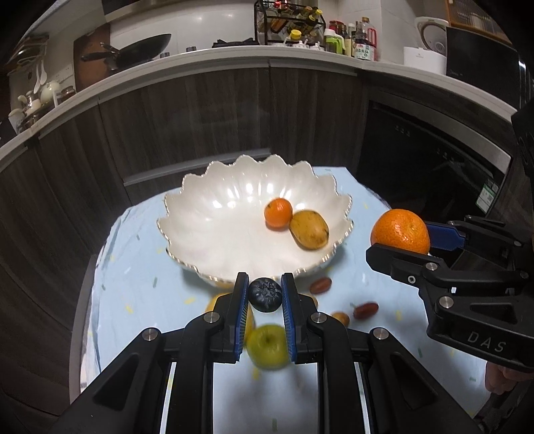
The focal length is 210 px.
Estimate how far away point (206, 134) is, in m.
0.628
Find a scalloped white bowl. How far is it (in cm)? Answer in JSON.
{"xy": [207, 227], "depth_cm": 33.5}
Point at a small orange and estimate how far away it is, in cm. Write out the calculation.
Pixel: (278, 213)
Endpoints: (278, 197), (278, 230)
Size in pixels = 230 − 197 = 33 px
Real size ≈ 5.1 cm
Distance from the camera = focal length × real size ÷ size in pixels = 210 × 5.1 ÷ 33 = 32.5 cm
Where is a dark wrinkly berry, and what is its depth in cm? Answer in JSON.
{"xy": [265, 294], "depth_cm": 10.9}
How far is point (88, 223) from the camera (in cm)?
67.3
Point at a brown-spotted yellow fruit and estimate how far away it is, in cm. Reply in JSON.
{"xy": [309, 229], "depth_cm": 27.8}
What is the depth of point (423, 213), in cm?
55.7
